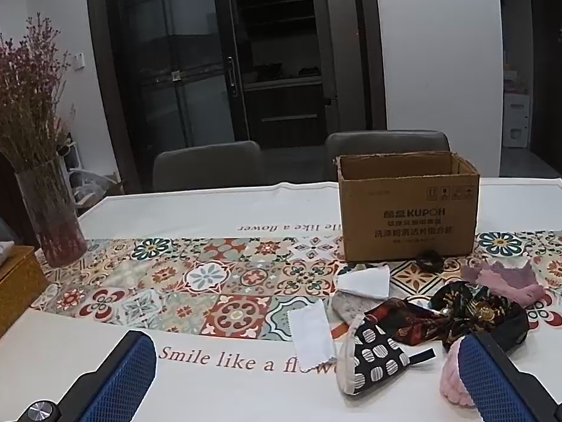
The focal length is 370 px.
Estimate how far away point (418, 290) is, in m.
0.553
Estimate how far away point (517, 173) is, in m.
2.883
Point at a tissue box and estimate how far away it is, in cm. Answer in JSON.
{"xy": [13, 291], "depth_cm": 56.0}
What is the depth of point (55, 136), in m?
0.683
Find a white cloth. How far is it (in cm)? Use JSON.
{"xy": [309, 323], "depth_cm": 51.3}
